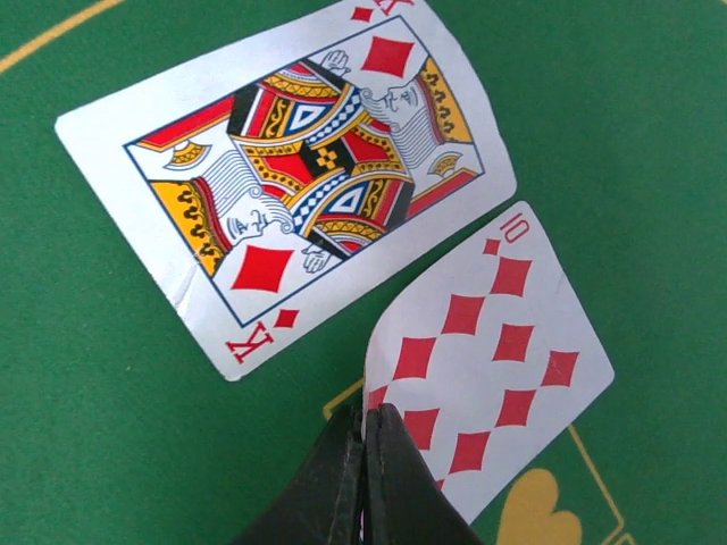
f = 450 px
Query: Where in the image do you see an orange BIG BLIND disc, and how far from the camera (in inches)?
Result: Not in frame
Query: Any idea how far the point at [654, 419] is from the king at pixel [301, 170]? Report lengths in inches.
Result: 5.1
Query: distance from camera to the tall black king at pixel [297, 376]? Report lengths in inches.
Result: Not found
